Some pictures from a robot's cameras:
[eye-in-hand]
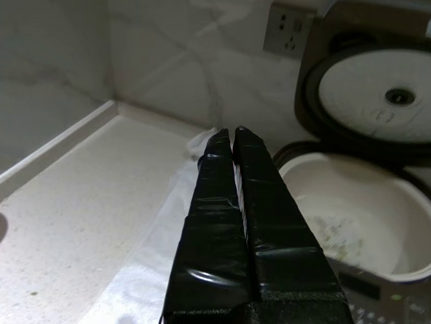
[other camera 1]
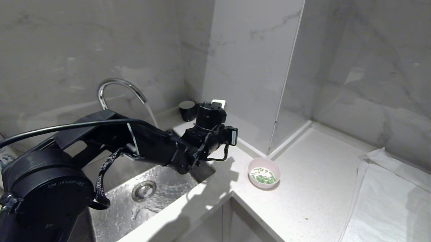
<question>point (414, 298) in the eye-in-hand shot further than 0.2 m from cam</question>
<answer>Yes.</answer>
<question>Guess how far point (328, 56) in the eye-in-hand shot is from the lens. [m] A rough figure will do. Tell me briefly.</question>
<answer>About 0.42 m.</answer>
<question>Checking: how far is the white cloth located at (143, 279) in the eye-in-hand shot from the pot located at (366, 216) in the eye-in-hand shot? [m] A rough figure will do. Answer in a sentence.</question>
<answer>That's roughly 0.38 m.</answer>
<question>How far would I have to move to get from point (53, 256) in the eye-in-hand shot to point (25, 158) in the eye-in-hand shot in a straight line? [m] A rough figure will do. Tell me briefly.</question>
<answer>0.24 m</answer>
